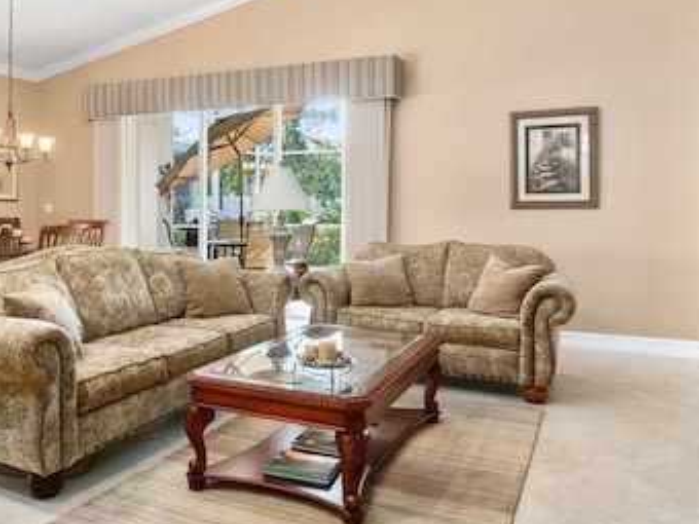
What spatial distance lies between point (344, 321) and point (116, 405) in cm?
197

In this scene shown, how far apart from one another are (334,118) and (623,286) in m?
2.84

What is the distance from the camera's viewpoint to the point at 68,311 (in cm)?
301

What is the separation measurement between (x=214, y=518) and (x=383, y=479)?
2.48ft

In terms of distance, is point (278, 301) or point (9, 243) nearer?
point (278, 301)

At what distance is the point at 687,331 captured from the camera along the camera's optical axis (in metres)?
5.22

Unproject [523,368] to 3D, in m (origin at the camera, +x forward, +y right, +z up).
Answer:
(4.03, 1.00, -0.61)

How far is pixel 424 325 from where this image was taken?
4265 millimetres

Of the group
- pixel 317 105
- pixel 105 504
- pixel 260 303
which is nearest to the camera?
pixel 105 504

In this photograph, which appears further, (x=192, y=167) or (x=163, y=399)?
(x=192, y=167)

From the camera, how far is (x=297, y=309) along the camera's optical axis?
664 centimetres

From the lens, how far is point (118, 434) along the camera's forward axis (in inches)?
111

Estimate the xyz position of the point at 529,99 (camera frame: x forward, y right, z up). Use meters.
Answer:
(5.38, 1.43, 1.32)

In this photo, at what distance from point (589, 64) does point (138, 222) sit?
4601 mm

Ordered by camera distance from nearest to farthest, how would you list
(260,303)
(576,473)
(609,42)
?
(576,473), (260,303), (609,42)

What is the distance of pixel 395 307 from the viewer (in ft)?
15.4

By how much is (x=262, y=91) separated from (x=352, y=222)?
59.8 inches

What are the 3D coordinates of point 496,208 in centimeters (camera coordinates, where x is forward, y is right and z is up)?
(556, 119, 46)

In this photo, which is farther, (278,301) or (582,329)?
(582,329)

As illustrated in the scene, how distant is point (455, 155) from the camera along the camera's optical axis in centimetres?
562

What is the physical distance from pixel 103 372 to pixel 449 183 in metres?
3.66

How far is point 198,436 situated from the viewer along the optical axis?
269cm

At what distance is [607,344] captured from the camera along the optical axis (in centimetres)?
539
